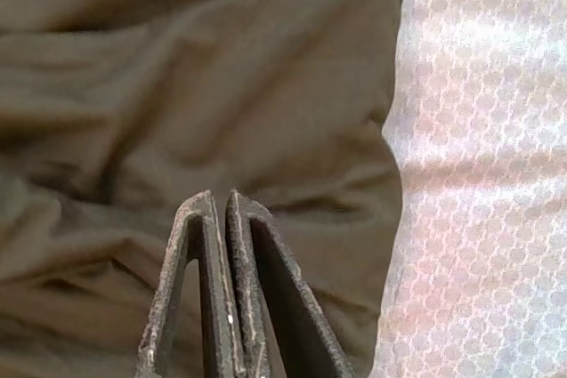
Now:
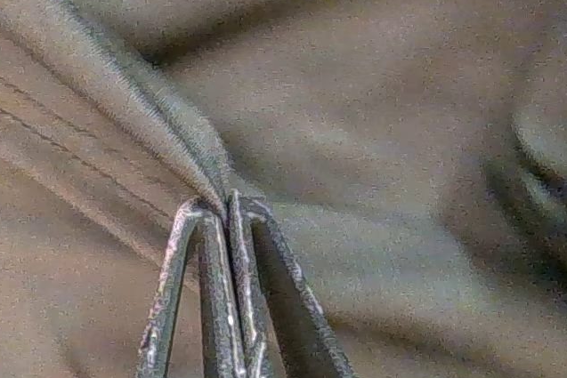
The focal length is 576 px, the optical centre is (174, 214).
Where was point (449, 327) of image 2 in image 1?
out of view
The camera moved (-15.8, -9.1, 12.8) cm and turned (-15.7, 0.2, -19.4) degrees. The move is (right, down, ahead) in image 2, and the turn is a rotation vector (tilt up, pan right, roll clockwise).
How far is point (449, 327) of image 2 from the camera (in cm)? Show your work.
In image 1: out of view, so can't triangulate
Estimated depth ≈ 12.5 cm
